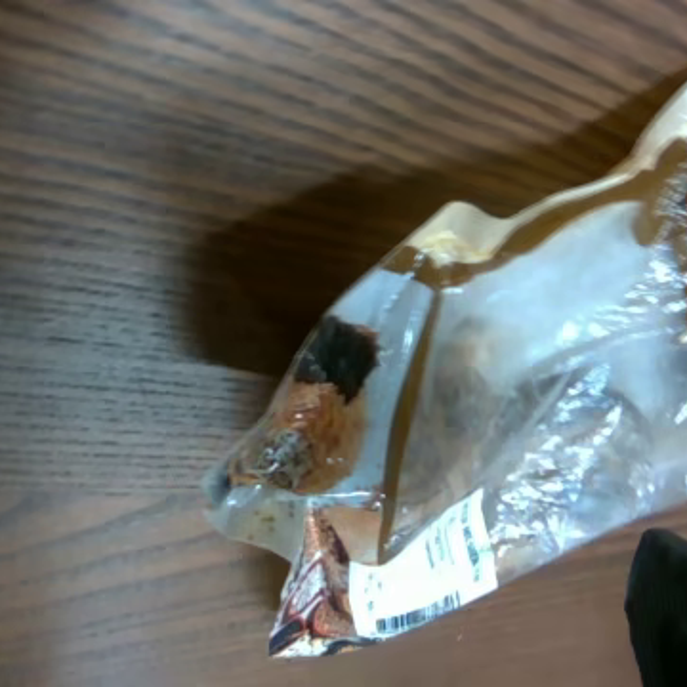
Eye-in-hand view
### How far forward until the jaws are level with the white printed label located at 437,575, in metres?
approx. 0.034 m

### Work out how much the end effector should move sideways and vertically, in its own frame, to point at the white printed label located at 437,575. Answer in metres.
0.035 m to the right, then 0.038 m down

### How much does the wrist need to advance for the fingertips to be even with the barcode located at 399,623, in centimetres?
approx. 3.1 cm

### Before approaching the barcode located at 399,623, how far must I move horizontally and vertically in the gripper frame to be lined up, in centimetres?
2.7 cm to the right, then 5.0 cm down

